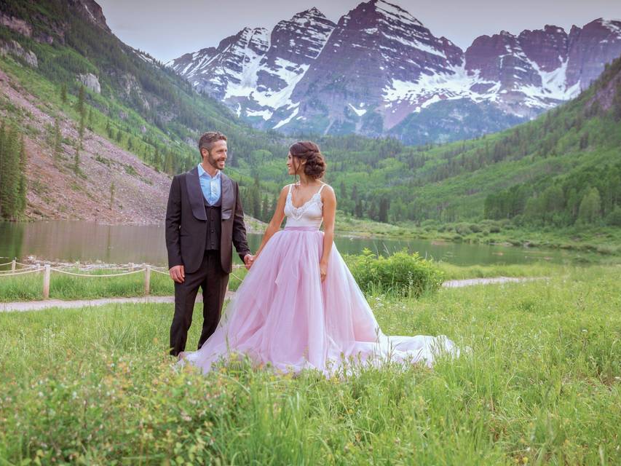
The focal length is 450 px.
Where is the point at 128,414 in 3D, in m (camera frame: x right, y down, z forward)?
(-0.91, 0.91, 2.25)

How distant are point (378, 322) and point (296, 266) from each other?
2.50 m

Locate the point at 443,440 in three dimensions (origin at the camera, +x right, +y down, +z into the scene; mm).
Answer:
(785, 1222, 2701)

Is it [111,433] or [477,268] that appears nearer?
[111,433]

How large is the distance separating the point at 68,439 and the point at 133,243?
160ft

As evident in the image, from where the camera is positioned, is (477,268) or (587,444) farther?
(477,268)

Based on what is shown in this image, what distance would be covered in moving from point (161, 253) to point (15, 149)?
144 ft

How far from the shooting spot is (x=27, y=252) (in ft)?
107

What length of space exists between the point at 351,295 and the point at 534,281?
11.7 meters

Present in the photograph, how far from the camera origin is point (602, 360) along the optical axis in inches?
187

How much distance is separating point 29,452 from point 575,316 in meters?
6.66

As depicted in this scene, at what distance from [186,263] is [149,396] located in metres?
2.80

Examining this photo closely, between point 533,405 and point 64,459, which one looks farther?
point 533,405

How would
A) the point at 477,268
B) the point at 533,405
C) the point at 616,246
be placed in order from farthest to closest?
the point at 616,246 → the point at 477,268 → the point at 533,405

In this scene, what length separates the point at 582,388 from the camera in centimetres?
396

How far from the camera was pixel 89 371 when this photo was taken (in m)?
2.40

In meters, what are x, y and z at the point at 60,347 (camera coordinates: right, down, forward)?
(-2.59, 1.18, 4.60)

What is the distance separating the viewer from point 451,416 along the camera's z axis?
9.52ft

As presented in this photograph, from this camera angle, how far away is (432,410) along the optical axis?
10.0ft

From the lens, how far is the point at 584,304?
800 centimetres

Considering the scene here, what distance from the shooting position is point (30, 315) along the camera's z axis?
7954mm

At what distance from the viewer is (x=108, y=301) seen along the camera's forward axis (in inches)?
465

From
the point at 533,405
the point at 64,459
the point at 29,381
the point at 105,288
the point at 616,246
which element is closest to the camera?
the point at 64,459
